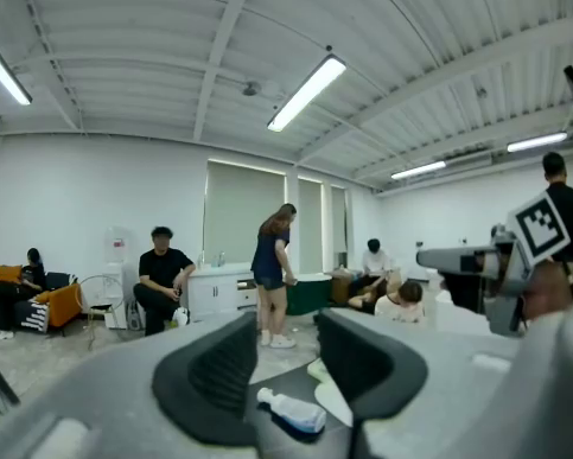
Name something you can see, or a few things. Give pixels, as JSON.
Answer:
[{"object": "bottle", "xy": [291, 413]}]

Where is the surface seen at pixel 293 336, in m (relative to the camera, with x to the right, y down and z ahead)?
(0.092, 1.333, 2.050)

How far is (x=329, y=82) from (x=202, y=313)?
9.507 feet

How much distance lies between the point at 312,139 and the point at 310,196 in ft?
4.340

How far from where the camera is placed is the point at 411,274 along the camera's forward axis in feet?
13.966

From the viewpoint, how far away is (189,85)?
1533 millimetres

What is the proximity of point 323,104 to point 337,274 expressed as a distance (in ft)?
9.162

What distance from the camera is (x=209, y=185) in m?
2.786

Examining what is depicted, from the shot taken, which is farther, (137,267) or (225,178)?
(225,178)

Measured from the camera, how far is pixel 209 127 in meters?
2.363

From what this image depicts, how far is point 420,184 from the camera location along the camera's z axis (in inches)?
148.88

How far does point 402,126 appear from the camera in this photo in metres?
2.308

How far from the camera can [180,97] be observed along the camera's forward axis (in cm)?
168.4

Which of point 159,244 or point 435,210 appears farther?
point 435,210

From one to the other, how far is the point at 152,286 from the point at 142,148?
2.119 m

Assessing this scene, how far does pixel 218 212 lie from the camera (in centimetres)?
285.0

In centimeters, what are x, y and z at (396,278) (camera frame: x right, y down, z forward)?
(192.3, 85.8, 280.8)
